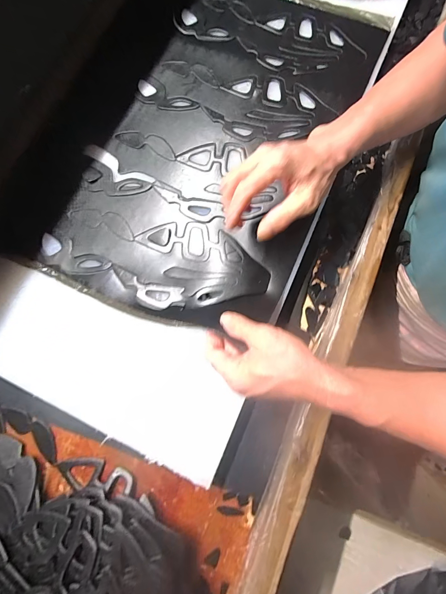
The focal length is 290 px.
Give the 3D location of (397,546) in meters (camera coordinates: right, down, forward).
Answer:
(0.290, 0.395, 0.503)

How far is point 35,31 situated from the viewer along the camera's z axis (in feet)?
1.239

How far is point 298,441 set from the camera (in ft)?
1.171

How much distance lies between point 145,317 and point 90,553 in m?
0.238

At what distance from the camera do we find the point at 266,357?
11.04 inches

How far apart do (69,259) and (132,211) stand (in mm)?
103

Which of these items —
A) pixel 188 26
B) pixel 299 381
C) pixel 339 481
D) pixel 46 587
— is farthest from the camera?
pixel 339 481

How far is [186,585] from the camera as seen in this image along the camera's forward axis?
34.9 cm

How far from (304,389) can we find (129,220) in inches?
12.30

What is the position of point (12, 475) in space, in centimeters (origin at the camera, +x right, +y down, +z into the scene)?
(-23.8, 19.9, 42.0)

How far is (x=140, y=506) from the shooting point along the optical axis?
0.385 m

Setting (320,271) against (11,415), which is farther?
(11,415)

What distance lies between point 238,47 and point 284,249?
34.4cm

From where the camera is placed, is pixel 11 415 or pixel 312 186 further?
pixel 11 415

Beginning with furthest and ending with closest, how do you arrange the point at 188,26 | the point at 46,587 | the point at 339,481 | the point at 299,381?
the point at 339,481 → the point at 188,26 → the point at 46,587 → the point at 299,381

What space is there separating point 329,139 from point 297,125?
13.1 centimetres

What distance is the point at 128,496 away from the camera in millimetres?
395

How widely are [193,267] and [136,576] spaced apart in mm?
318

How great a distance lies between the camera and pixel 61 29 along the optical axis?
15.18 inches

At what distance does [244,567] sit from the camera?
1.233 ft

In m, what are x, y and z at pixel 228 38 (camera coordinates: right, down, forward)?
(0.009, -0.420, 0.414)

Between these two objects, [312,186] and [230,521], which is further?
[230,521]

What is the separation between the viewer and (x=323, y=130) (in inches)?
11.54
